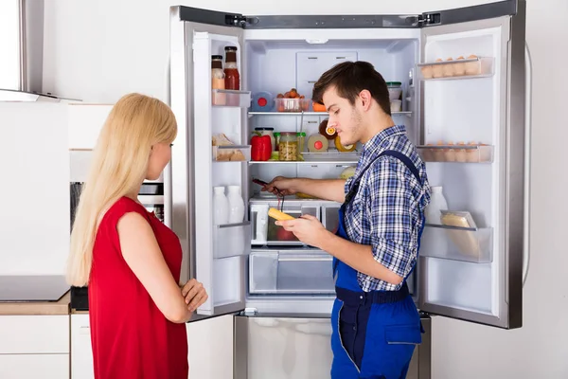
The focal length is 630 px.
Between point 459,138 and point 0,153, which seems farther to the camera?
point 0,153

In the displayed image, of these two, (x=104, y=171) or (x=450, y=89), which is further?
(x=450, y=89)

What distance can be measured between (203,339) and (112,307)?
5.34 ft

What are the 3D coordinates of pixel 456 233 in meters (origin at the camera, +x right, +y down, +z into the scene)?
(0.68, 0.17, 2.48)

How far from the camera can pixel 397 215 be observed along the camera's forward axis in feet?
5.98

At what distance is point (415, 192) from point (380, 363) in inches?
21.1

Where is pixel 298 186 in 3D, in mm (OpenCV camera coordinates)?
(62, -14, 2680)

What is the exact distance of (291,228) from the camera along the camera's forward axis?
6.66 feet

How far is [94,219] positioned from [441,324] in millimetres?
2248

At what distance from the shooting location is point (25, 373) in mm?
2773

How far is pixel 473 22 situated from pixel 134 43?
1687mm

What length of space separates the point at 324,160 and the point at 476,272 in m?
0.82

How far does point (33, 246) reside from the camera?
323cm

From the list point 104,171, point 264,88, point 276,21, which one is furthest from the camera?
point 264,88

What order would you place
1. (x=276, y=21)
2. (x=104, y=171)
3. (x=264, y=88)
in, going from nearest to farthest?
(x=104, y=171) < (x=276, y=21) < (x=264, y=88)

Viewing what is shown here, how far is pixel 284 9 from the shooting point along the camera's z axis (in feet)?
10.5

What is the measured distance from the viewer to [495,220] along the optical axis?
2.41m

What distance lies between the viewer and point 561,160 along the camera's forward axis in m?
3.24

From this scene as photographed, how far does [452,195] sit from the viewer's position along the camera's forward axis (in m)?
2.63

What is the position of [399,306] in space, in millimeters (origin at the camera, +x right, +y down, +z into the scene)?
(367, 370, 2002)

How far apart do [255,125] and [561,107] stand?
1.57 metres

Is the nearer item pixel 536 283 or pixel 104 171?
pixel 104 171

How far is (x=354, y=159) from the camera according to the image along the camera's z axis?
9.27 feet
